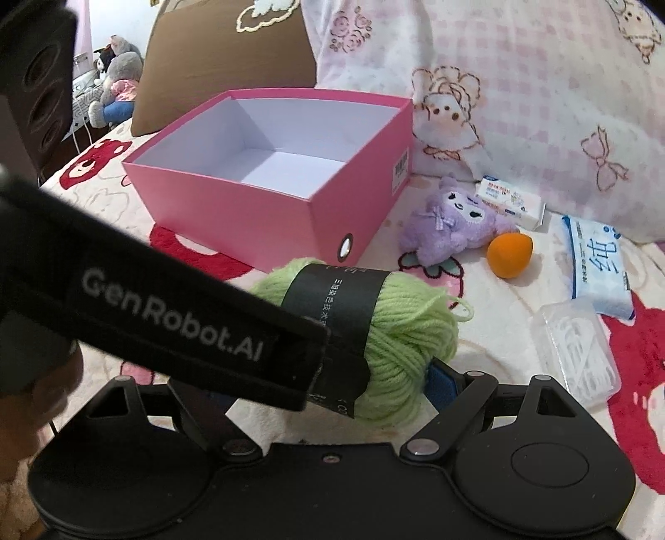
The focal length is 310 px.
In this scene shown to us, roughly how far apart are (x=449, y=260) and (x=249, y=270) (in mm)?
197

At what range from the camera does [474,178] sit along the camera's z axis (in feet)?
1.103

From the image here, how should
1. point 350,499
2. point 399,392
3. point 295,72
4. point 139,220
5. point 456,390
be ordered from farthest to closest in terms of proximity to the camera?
1. point 295,72
2. point 139,220
3. point 399,392
4. point 456,390
5. point 350,499

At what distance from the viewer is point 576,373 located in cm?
17.4

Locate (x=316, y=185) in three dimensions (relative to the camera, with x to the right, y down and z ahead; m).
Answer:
(-0.018, -0.129, 0.374)

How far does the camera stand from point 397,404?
0.392ft

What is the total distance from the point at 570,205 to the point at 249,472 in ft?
1.336

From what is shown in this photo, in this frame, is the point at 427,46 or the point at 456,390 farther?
the point at 427,46

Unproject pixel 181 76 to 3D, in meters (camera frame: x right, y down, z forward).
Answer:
(-0.335, -0.472, 0.513)

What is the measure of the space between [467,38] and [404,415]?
1.363 feet

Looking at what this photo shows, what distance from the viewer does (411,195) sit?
34.5cm

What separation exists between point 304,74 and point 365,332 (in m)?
0.493

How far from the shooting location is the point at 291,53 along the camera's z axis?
1.353 feet

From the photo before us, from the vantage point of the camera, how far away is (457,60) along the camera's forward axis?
285 millimetres

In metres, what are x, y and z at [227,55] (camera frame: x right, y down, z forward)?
(-0.203, -0.457, 0.456)

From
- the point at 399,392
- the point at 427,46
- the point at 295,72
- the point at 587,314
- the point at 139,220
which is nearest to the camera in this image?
the point at 399,392

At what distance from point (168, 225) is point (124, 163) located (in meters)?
0.103

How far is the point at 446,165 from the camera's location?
1.129ft

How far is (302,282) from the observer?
0.477 feet

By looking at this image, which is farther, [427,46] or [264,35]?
[264,35]

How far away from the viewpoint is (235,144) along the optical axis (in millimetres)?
444

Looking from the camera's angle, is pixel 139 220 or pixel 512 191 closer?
pixel 512 191

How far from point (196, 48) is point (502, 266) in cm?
71.0
